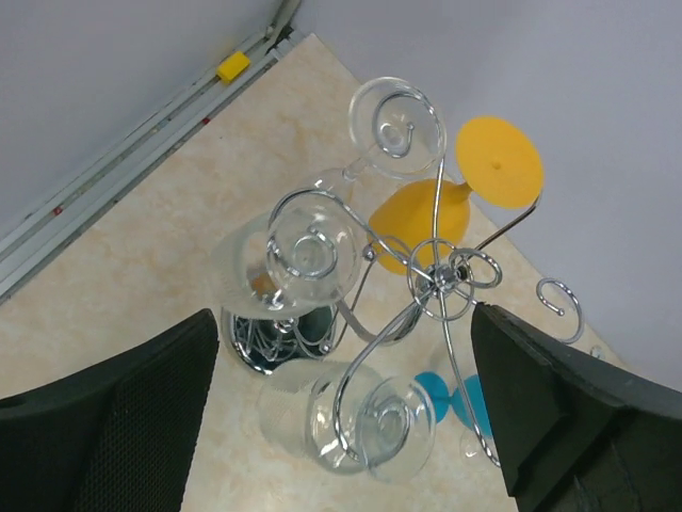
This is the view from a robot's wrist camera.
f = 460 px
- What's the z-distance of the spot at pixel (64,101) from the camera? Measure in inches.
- 16 inches.
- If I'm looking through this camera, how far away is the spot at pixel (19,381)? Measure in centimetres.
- 45 centimetres.
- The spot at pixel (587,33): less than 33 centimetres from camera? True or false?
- False.
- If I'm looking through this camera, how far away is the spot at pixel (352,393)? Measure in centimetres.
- 25 centimetres.
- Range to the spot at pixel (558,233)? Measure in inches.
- 29 inches.
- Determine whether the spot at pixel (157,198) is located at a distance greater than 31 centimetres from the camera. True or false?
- True.
